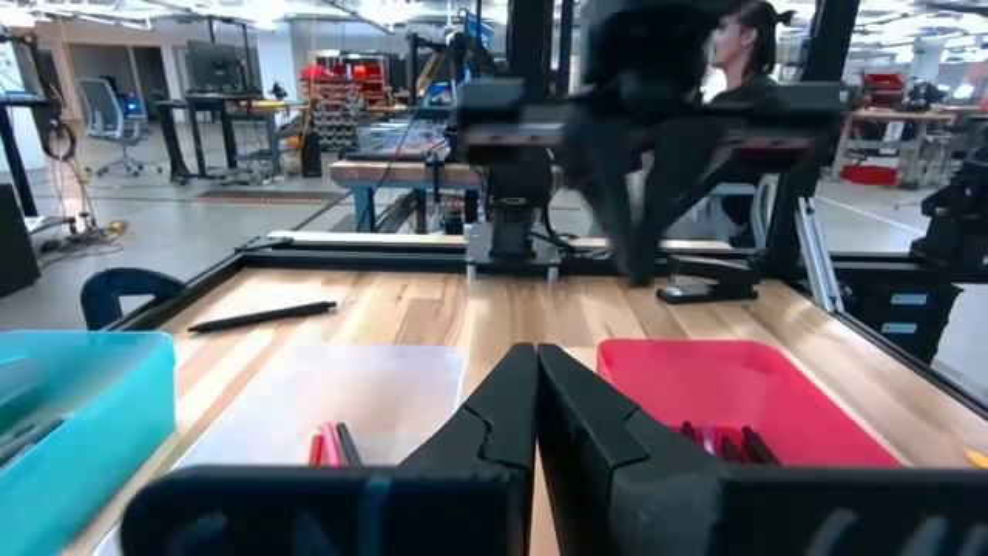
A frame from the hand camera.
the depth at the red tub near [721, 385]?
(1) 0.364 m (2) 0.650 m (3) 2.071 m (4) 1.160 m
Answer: (1)
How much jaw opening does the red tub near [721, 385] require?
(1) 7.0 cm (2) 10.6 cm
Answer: (1)
